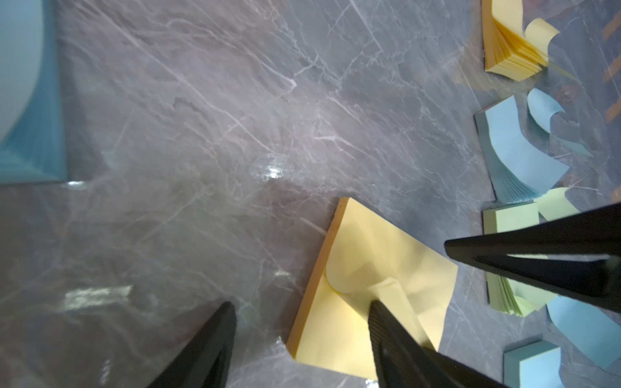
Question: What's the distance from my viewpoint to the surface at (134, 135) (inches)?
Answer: 3.4 in

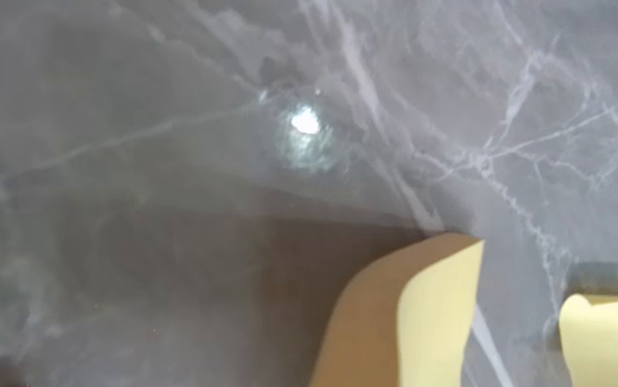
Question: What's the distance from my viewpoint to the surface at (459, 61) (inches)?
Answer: 5.1 in

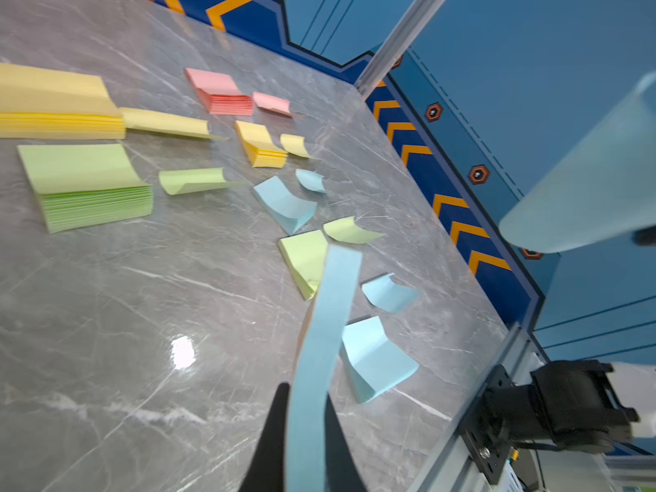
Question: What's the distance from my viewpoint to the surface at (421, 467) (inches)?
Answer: 12.8 in

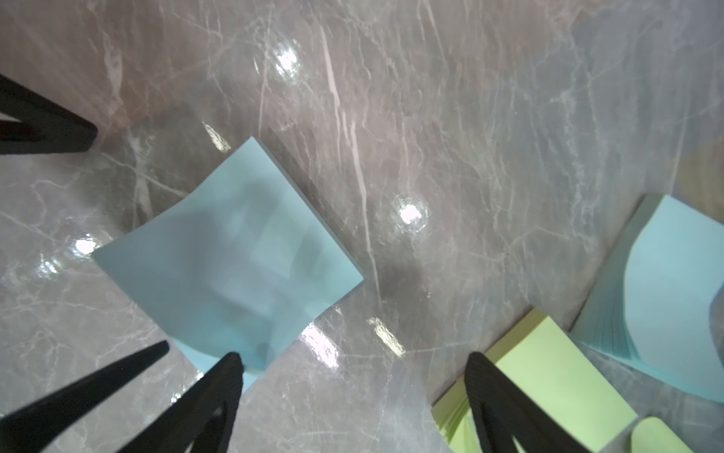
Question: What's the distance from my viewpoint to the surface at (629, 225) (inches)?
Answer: 5.0 in

